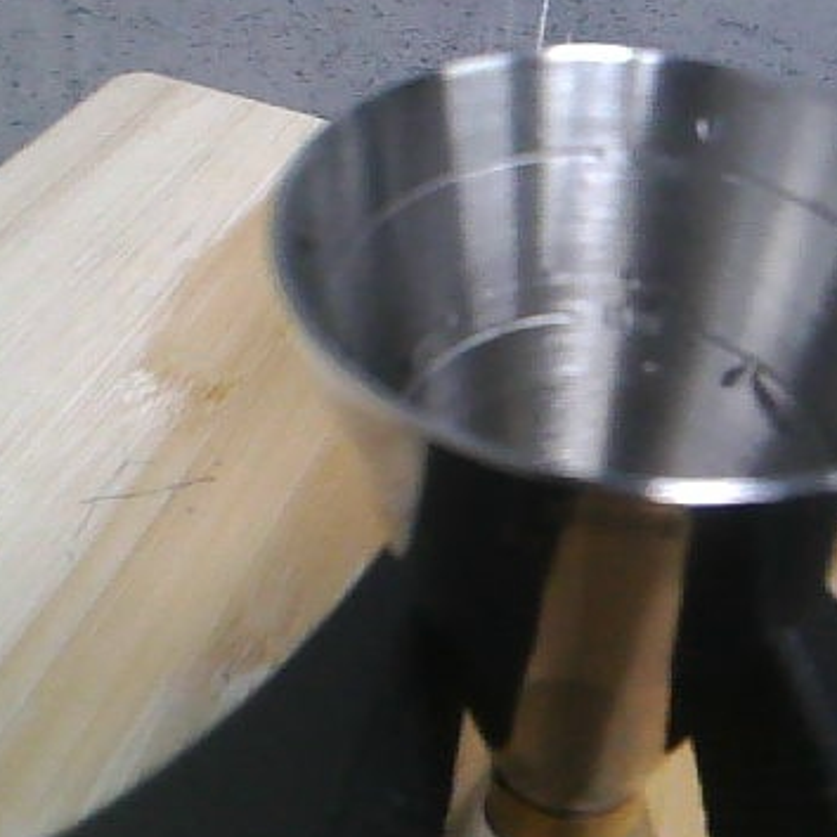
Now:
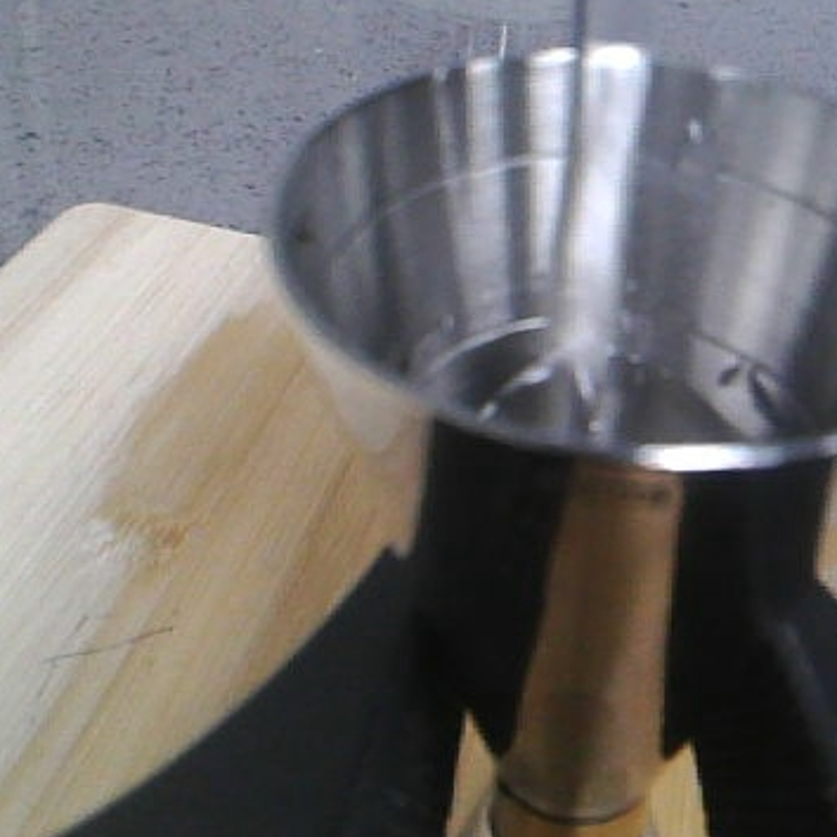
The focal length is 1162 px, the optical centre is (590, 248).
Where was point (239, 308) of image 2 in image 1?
hidden
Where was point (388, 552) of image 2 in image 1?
on the gripper
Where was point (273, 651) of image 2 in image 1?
[313, 507]
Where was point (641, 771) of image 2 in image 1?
moved
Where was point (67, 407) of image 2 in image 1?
[112, 264]
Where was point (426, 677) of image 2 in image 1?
on the gripper
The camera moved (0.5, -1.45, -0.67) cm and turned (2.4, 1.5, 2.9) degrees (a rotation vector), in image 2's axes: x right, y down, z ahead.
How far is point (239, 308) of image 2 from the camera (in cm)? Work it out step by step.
Same point in image 1: hidden, so can't triangulate
Depth ≈ 27.7 cm
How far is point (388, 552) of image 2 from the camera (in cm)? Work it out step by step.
Same point in image 1: it moves with the camera, so can't triangulate
Depth ≈ 9.8 cm
